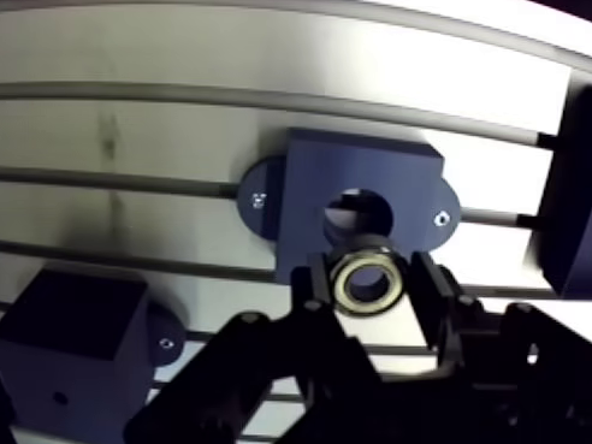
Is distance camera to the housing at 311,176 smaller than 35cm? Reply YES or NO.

YES.

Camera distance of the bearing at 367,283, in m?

Approximately 0.189m.

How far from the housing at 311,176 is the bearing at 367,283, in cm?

Approximately 5.7cm.

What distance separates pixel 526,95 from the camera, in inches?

Approximately 8.6in.

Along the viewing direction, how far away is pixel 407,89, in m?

Approximately 0.219m.

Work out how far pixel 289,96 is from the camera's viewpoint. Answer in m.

Approximately 0.227m.

